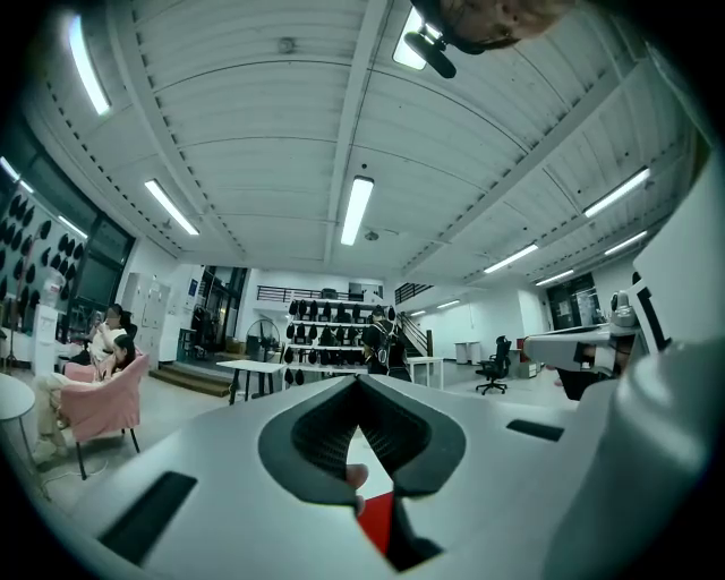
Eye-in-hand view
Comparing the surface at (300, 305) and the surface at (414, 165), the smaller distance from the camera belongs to the surface at (414, 165).
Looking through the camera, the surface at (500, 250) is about 304 cm away.
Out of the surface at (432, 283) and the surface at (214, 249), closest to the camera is the surface at (214, 249).
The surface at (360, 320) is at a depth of 328 cm.
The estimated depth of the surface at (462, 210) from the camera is 216 cm.
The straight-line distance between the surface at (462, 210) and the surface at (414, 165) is 111 cm.
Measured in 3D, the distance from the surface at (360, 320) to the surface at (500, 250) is 337 cm.
